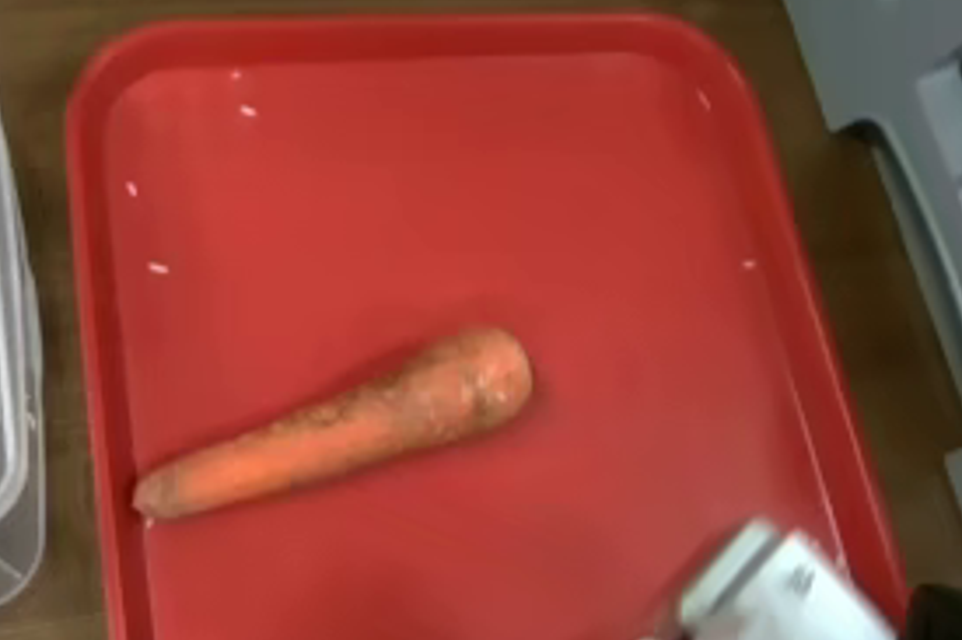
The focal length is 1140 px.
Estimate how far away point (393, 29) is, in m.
0.47
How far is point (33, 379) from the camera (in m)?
0.38
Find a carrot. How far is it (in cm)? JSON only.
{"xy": [460, 389], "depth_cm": 39.8}
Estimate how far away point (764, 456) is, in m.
0.46
